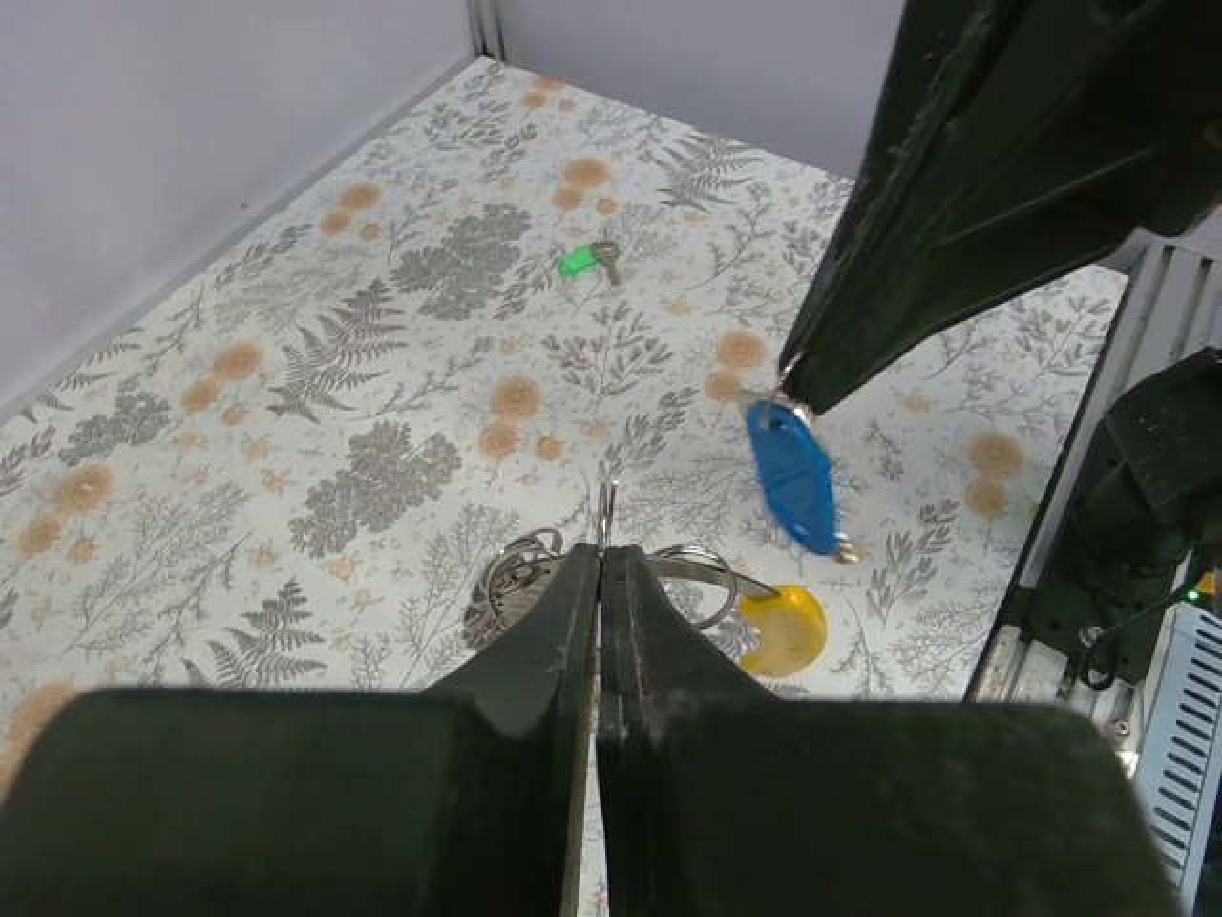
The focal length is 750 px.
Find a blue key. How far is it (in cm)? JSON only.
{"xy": [789, 478], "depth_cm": 15.1}
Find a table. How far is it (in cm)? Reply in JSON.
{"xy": [287, 419], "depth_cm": 57.3}
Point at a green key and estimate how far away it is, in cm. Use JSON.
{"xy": [579, 260], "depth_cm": 65.4}
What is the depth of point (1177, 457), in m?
0.383
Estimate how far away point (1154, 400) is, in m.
0.400
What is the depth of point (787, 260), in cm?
64.9
